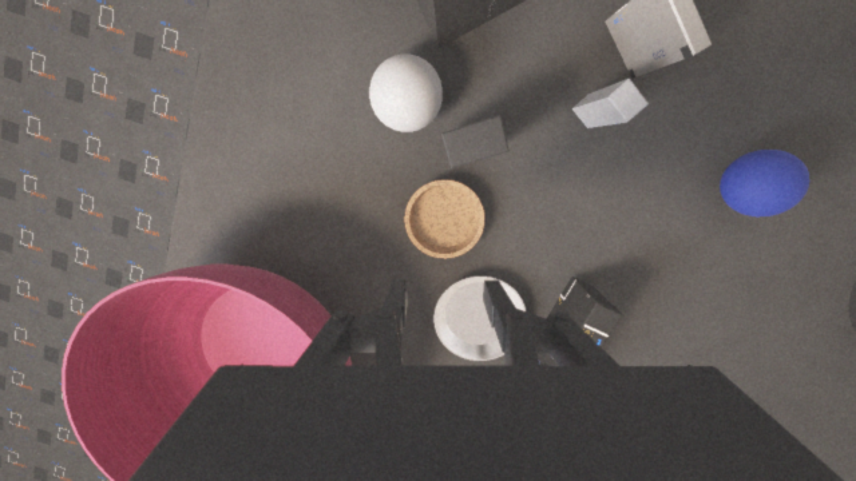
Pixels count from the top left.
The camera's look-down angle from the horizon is 76 deg.
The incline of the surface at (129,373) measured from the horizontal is 72 deg.
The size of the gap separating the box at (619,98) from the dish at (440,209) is 3.2 inches.
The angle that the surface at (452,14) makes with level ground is 90 deg.
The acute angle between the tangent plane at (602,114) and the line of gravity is 0 deg.
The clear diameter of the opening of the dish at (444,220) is 1.8 inches.
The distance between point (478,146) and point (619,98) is 2.9 inches.
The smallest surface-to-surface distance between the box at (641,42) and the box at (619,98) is 1.0 inches.
